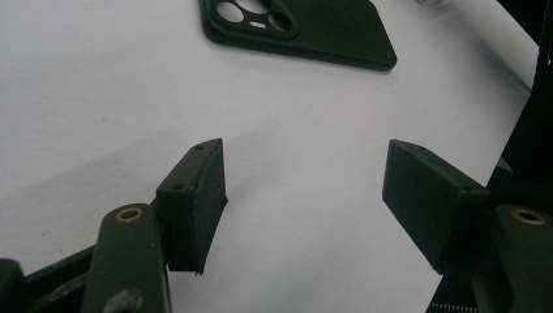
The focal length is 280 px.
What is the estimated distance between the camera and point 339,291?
14.9cm

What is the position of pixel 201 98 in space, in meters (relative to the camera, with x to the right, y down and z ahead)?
(-0.042, -0.033, 0.158)

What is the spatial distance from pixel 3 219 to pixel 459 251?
0.15m

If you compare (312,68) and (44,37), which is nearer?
(44,37)

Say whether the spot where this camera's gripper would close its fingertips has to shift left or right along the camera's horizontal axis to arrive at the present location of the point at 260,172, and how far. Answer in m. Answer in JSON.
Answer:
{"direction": "left", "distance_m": 0.019}

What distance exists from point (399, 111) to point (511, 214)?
180mm

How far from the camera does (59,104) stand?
0.13m

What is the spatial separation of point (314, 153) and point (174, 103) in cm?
8.7

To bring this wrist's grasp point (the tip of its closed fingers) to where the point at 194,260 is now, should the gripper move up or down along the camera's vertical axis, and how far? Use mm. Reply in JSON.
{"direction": "down", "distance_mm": 24}

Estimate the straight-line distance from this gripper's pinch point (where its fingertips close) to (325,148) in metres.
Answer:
0.07

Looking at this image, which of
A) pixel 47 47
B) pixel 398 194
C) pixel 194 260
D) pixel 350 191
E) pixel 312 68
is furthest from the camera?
pixel 312 68

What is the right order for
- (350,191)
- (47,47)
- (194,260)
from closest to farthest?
(194,260) < (47,47) < (350,191)

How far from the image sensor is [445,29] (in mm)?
328

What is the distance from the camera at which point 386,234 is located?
0.581ft

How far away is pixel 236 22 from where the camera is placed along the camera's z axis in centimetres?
17.4

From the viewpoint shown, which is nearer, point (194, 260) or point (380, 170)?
point (194, 260)

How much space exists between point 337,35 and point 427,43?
13.9cm

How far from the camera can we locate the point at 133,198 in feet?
0.41

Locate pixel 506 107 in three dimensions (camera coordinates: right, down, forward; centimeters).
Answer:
(26.1, -5.6, 31.8)

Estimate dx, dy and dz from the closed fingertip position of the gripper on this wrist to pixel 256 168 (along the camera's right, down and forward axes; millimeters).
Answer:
(-21, 5, 45)

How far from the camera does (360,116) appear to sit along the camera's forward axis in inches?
8.20

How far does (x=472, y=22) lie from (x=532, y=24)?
15.9 centimetres

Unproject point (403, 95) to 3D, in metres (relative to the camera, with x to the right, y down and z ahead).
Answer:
(0.109, -0.052, 0.242)

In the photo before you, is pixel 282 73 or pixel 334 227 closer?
pixel 334 227

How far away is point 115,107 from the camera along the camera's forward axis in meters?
0.14

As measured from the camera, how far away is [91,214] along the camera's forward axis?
116mm

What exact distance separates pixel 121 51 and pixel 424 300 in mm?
224
